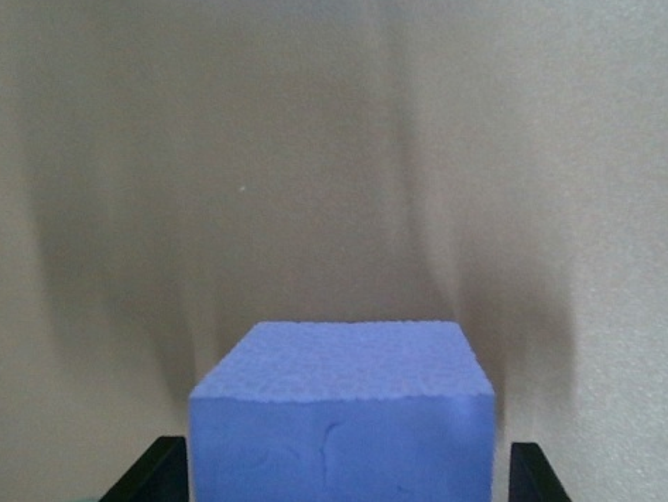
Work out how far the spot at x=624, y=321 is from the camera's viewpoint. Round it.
about 15cm

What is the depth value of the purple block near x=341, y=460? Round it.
about 10cm

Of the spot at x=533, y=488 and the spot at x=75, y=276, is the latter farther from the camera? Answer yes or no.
yes

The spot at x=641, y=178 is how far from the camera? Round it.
about 14cm

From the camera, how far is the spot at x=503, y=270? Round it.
about 15cm

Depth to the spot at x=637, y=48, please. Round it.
about 14cm

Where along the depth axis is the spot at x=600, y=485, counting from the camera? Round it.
about 15cm

